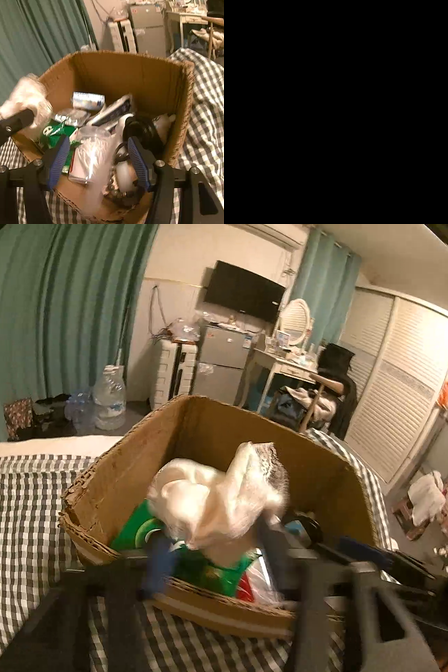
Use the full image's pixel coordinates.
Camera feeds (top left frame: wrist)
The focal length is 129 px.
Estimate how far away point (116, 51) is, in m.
1.502
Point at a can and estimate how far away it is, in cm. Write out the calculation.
Position in the image: (89, 100)
Edges: (71, 100), (104, 103)
Size in the image = sqrt((104 - 71)**2 + (103 - 100)**2) = 33 px
True size ~ 7.7 cm
Distance = focal length * true size / size in the image = 129 * 7.7 / 33 = 30.1 cm
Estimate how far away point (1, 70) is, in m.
1.039
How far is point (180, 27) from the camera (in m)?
1.130
